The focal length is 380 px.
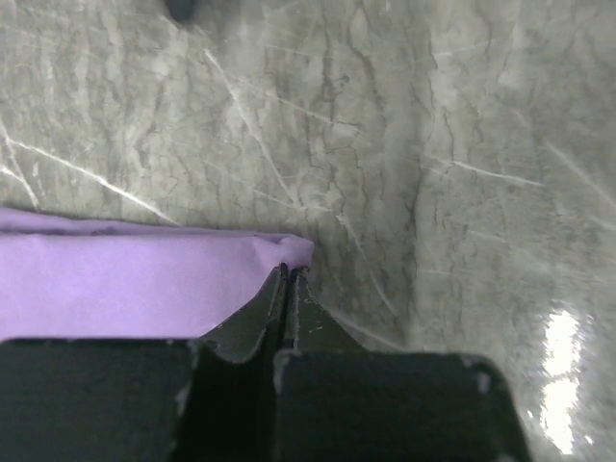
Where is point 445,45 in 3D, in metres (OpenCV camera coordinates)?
(0.054, -0.073, 0.145)

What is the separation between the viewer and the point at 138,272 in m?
0.178

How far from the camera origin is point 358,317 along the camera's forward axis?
157mm

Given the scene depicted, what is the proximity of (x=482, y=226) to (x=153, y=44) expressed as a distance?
0.183 meters

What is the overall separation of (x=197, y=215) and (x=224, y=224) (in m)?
0.016

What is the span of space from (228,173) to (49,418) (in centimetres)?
15.6

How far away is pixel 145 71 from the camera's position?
0.647ft

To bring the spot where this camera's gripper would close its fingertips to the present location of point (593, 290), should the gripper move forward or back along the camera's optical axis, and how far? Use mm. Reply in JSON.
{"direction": "back", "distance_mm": 21}

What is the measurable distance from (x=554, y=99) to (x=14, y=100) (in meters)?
0.293

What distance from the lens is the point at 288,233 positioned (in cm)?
16.8

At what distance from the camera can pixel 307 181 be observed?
165 mm

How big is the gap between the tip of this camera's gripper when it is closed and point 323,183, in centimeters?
4.3

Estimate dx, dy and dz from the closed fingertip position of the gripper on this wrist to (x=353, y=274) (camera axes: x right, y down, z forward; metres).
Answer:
(0.026, 0.000, 0.008)

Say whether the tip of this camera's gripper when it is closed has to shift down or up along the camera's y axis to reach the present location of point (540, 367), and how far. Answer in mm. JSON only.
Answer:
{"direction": "down", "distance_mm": 30}

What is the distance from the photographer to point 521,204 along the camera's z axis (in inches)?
5.34

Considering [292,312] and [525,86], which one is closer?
[292,312]

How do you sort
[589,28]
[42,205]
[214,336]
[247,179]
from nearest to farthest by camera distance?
1. [214,336]
2. [589,28]
3. [247,179]
4. [42,205]

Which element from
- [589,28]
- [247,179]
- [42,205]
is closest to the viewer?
[589,28]

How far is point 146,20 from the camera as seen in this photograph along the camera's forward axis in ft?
0.646

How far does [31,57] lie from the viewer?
0.752ft

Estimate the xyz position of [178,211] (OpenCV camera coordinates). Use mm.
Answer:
(-64, -11, 189)

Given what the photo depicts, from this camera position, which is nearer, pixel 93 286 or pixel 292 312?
pixel 292 312

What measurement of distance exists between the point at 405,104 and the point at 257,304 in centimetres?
10.0

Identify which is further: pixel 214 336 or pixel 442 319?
pixel 442 319

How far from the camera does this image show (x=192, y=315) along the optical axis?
0.565 ft

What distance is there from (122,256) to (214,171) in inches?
2.36

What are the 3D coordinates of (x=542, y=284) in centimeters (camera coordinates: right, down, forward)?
(8.4, 1.8, 13.3)
